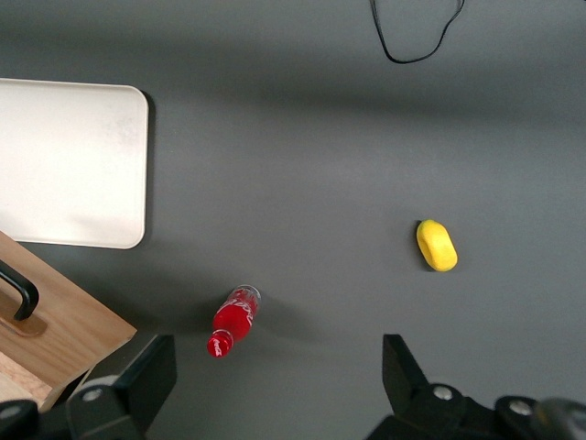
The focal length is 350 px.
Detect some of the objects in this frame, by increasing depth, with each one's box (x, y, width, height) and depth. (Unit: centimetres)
1. red soda bottle: [207, 285, 54, 73], 46.7 cm
2. yellow object: [417, 219, 41, 52], 54.5 cm
3. white rectangular tray: [0, 79, 148, 169], 59.3 cm

